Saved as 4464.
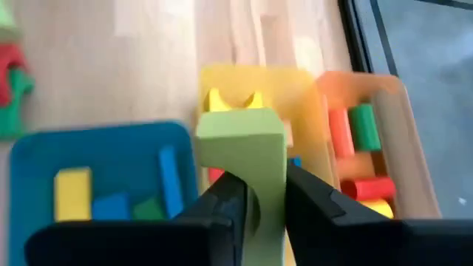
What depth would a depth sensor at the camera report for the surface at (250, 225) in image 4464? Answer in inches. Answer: 3.5in
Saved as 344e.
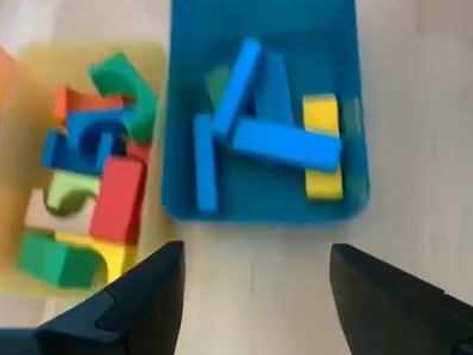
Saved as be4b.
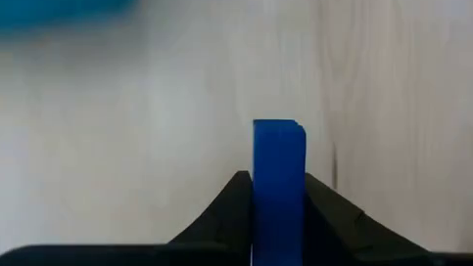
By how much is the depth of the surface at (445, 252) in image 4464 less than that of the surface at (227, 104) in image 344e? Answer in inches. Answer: 9.8in
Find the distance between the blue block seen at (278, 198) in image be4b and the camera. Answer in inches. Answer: 3.2in
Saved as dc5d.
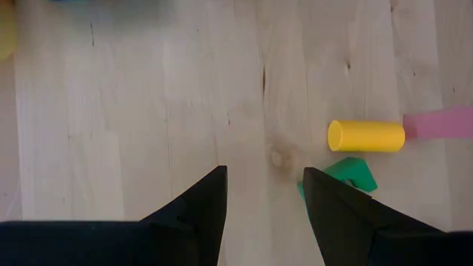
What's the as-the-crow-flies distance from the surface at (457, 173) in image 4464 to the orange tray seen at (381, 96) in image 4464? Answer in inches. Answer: 71.5in
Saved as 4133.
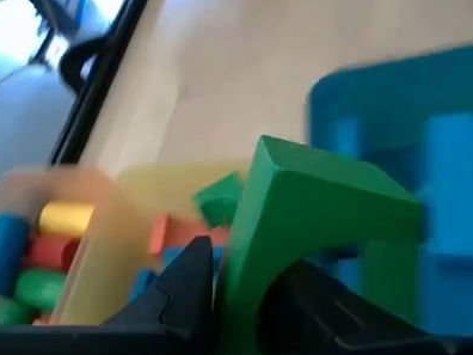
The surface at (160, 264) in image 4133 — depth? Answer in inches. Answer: 10.3in
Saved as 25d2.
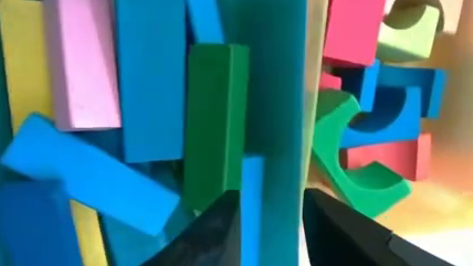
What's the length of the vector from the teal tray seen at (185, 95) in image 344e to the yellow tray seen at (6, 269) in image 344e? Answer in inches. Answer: 7.4in
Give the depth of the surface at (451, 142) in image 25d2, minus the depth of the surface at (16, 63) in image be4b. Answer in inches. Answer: 1.8in
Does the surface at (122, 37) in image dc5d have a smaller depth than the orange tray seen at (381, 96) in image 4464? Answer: yes
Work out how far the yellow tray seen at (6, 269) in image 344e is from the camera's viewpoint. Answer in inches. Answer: 11.0in
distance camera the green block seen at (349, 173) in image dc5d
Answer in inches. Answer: 8.4in
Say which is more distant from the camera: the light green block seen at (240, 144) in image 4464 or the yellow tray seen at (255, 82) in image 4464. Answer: the yellow tray
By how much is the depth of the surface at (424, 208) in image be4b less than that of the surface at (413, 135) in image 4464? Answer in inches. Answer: 4.7in
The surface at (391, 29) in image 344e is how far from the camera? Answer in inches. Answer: 12.7in
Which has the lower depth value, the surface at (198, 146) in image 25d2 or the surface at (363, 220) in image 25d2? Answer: the surface at (363, 220) in image 25d2
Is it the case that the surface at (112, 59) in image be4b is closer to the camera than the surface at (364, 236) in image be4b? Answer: no
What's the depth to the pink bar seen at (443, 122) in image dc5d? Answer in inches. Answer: 7.8in
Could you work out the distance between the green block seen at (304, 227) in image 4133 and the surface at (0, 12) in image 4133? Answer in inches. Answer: 164.0in
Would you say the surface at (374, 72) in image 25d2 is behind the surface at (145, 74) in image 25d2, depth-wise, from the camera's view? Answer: yes
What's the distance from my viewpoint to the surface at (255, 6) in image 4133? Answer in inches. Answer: 15.7in
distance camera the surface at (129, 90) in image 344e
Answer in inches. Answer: 11.5in
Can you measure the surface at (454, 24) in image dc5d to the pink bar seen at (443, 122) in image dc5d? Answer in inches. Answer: 5.2in
